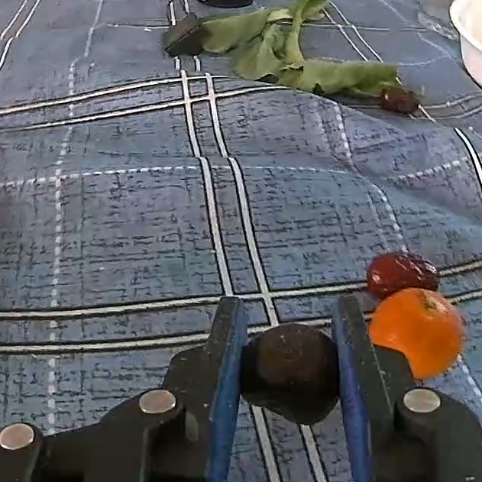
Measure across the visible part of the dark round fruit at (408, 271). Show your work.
Physical size ≈ 2.9 cm
Endpoints: (366, 278), (434, 267)
Size in the image = √((434 - 366)² + (278 - 267)²) = 69 px
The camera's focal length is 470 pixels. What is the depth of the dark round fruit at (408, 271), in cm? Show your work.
Depth = focal length · physical size / size in the image = 470 · 2.9 / 69 = 19.8 cm
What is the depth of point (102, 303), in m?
0.168
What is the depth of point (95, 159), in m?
0.219
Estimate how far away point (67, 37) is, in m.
0.334
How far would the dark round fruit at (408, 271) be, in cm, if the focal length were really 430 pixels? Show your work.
Depth = focal length · physical size / size in the image = 430 · 2.9 / 69 = 18.1 cm
